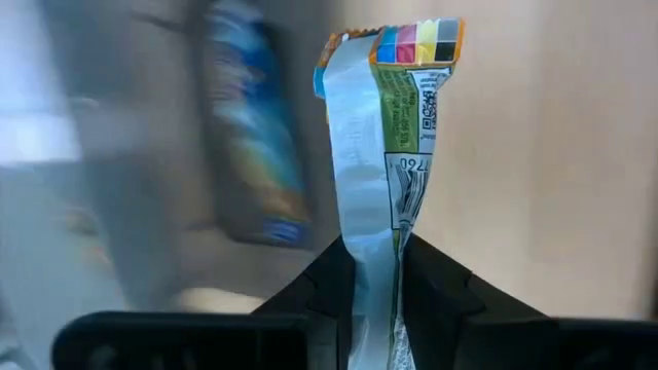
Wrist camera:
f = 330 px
the depth at the granola bar seen at (x=396, y=154)? A rough figure will do. -> That's 3 inches.
Can you see whether the surface at (x=515, y=70) or the surface at (x=56, y=146) is farther from the camera? -> The surface at (x=56, y=146) is the farther one.
How far is the granola bar seen at (x=396, y=154) from the surface at (x=515, y=70)? A rough figure will do. -> Around 4 inches.
Please compute the straight-line distance between the surface at (x=491, y=76) and the surface at (x=65, y=228). A rough figure will do. -> It comes to 15 inches.
What's the straight distance from the surface at (x=36, y=89) over to the surface at (x=77, y=315)? A rough figure will do. -> Around 9 inches, point to point.
Which object lies further away from the lens, the surface at (x=36, y=89) or the surface at (x=491, y=76)? -> The surface at (x=36, y=89), I'd say.
Let me know the depth of the surface at (x=65, y=228). A rough figure will do. -> Approximately 12 inches.
